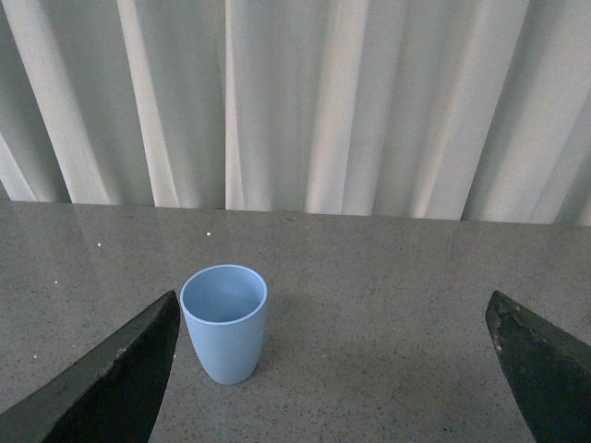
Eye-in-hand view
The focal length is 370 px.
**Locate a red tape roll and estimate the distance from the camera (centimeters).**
No red tape roll in view

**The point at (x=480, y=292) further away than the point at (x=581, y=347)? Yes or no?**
Yes

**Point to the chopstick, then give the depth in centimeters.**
Not in frame

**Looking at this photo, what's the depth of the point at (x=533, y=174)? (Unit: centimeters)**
61.3

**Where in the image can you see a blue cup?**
(x=223, y=333)

